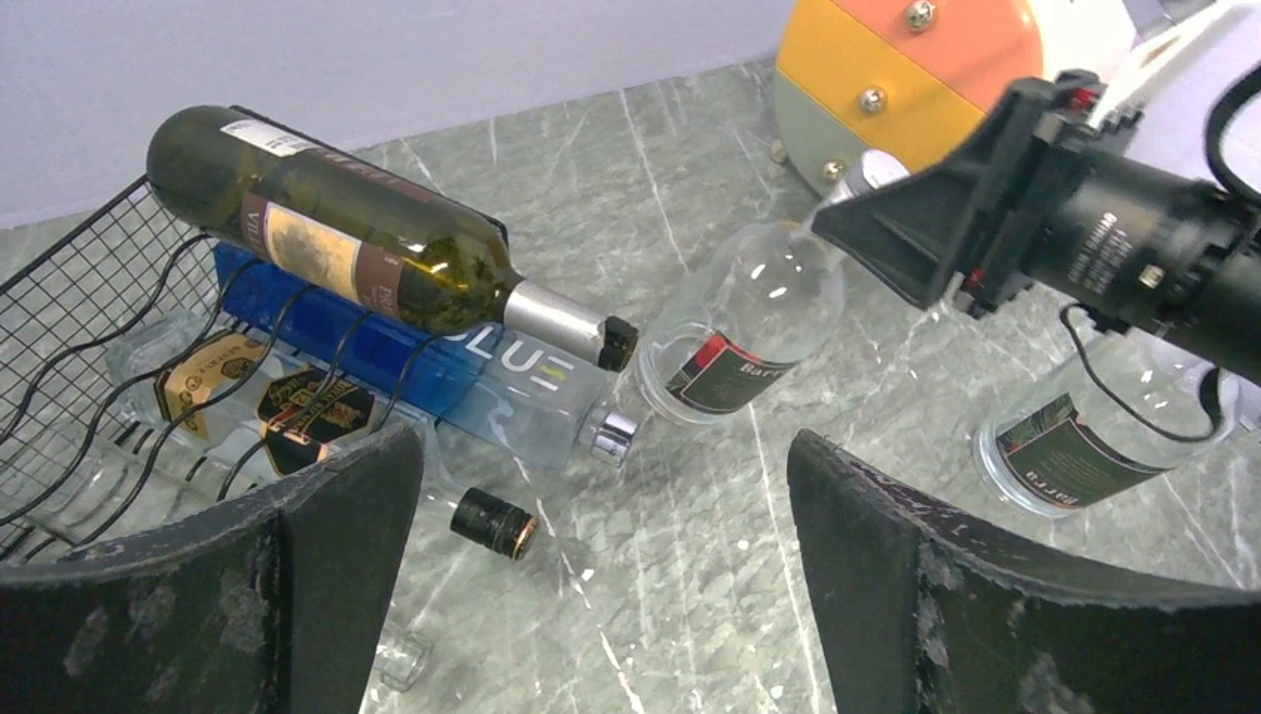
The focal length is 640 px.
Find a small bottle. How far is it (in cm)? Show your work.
Position in the image: (1065, 449)
Opposite edges: (1078, 356), (1135, 485)
Size in the image = √((1135 - 1078)² + (485 - 356)²) = 141 px
Physical size ≈ 9.2 cm
Depth = focal length × physical size / size in the image = 640 × 9.2 / 141 = 41.8 cm
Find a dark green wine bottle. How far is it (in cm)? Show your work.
Position in the image: (353, 226)
Opposite edges: (155, 137), (629, 355)
Size in the image = √((629 - 155)² + (355 - 137)²) = 522 px
Physical size ≈ 29.1 cm
Depth = focal length × physical size / size in the image = 640 × 29.1 / 522 = 35.7 cm
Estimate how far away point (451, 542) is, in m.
0.430
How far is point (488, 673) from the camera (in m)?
0.393
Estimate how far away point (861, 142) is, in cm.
56.2
